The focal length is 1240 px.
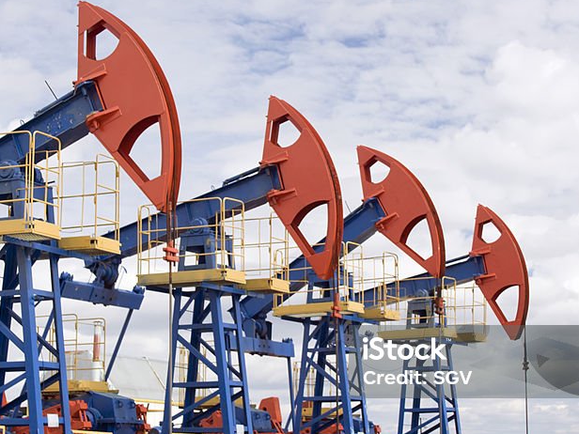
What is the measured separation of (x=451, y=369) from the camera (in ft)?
78.5

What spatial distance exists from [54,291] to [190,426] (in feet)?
15.7

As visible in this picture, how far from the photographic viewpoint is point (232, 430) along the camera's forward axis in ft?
54.0

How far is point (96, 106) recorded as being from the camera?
14.2 meters

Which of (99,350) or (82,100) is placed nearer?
(82,100)

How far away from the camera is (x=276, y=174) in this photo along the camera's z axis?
18.0m

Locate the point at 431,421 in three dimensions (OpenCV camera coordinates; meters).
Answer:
(2.73, 3.92, 23.76)

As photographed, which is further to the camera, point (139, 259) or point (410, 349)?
point (410, 349)

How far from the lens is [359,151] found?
2170cm

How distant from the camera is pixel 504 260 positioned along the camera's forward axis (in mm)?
24441

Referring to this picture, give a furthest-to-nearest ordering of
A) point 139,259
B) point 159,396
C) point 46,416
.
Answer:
point 159,396 > point 139,259 > point 46,416

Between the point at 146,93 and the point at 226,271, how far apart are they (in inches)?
146

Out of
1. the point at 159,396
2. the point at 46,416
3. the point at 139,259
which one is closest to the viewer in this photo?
the point at 46,416

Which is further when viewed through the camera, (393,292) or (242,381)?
(393,292)

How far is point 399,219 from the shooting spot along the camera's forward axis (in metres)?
21.3

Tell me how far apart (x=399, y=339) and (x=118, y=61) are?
11.5m

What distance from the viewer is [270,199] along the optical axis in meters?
17.9

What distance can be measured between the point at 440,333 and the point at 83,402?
8.49m

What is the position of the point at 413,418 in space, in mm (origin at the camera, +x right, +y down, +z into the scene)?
(2397, 3909, 24031)

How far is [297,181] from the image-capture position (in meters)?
17.8

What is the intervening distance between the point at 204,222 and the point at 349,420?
467 centimetres

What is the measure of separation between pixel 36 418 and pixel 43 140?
3.41 m

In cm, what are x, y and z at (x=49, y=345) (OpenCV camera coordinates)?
(-276, 147, 1416)
